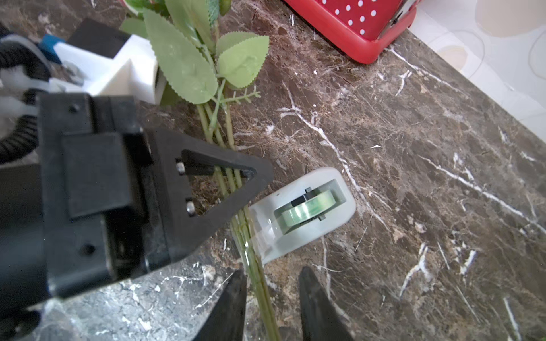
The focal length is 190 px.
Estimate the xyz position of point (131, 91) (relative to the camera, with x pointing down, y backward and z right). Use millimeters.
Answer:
(-47, -124, -92)

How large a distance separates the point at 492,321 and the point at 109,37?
0.44 m

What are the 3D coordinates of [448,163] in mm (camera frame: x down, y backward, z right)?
(-9, -284, 263)

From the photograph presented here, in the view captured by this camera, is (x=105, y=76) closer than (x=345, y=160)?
Yes

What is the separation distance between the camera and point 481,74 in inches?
14.78

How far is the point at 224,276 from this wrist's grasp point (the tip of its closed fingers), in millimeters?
112

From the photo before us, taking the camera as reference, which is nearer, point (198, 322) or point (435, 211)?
point (198, 322)

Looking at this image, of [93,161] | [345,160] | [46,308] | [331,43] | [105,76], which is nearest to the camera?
[93,161]

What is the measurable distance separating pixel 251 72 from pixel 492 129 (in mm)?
430

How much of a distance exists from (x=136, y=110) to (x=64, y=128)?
22 millimetres

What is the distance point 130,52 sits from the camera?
0.382 ft

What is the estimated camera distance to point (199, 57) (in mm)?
133

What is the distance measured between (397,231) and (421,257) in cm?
3.8

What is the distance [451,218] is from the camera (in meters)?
0.26

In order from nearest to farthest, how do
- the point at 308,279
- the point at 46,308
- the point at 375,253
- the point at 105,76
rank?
the point at 308,279, the point at 105,76, the point at 46,308, the point at 375,253

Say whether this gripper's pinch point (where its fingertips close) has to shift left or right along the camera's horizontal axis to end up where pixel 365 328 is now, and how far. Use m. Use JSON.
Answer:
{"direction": "right", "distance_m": 0.095}

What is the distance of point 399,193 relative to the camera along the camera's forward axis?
0.25 m

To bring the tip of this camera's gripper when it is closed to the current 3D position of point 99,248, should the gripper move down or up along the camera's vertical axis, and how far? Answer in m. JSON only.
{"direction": "up", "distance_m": 0.029}

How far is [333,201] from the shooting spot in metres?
0.17

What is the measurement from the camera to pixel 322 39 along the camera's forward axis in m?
0.32

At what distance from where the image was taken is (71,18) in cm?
24.2

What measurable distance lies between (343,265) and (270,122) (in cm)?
17.9

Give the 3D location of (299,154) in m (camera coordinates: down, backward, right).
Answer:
(-0.017, -0.242, 0.035)

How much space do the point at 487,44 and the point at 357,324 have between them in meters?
0.50

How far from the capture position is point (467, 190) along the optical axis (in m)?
0.28

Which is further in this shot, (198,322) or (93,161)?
(198,322)

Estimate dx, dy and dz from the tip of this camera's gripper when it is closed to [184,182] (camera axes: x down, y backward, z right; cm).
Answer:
(-4.4, -0.4, -4.6)
